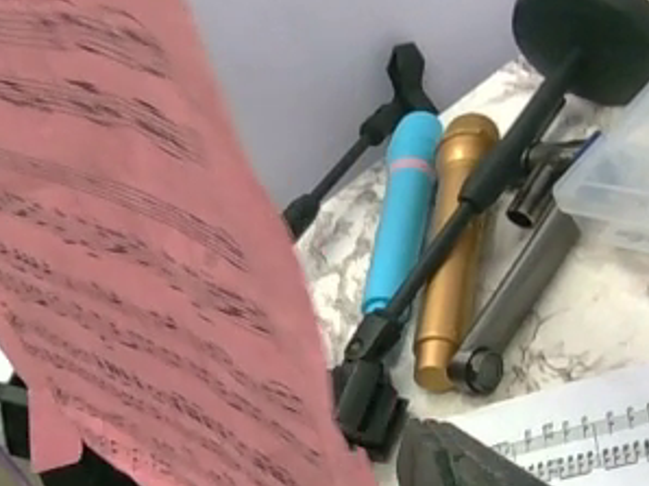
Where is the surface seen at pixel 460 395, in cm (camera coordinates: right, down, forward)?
(7.9, 9.0, 50.7)

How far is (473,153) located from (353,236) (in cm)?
13.2

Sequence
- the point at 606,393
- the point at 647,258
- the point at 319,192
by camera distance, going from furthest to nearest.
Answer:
the point at 319,192
the point at 647,258
the point at 606,393

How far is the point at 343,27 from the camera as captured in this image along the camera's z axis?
0.78m

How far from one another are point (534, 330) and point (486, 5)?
0.39m

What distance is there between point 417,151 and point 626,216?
21.4cm

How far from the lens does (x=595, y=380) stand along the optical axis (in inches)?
18.00

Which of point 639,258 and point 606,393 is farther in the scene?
point 639,258

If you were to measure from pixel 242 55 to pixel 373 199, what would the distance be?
17.4cm

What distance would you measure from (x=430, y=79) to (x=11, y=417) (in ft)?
1.63

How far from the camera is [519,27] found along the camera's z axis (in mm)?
622

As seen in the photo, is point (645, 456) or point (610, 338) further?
point (610, 338)

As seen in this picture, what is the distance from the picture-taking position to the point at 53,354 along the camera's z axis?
0.24m

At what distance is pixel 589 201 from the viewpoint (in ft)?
1.66

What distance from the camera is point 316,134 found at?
0.81 meters

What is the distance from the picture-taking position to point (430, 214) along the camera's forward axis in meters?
0.64

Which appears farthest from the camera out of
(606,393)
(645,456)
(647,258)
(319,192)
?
(319,192)

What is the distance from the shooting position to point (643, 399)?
434 mm

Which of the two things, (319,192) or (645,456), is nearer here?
(645,456)

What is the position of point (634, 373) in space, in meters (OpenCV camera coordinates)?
(0.156, 0.067, 0.448)

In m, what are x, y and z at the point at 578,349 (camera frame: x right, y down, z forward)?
(0.138, 0.059, 0.483)

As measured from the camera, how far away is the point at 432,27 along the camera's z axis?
0.80m

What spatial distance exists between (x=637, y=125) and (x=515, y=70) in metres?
0.24
